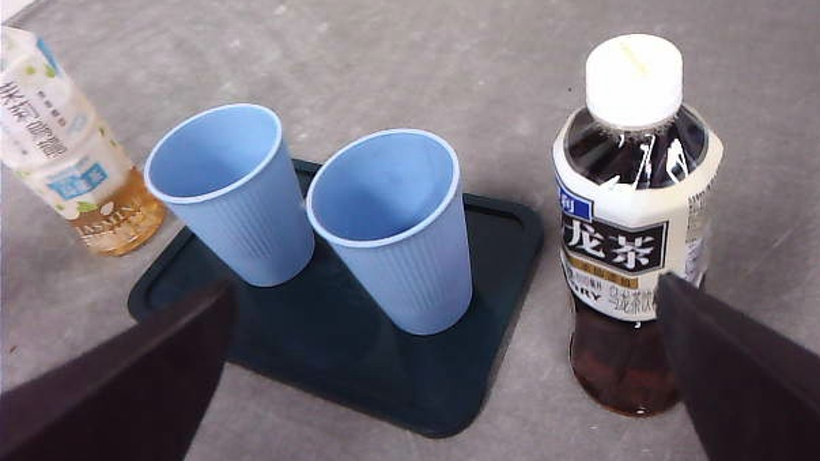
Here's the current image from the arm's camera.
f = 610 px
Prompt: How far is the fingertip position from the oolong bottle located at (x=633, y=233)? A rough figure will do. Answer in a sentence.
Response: The straight-line distance between the gripper tips and the oolong bottle located at (x=633, y=233) is 12 centimeters.

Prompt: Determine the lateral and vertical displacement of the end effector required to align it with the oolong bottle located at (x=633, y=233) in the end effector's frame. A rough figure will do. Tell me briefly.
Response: Move 7 centimeters right and 4 centimeters down.

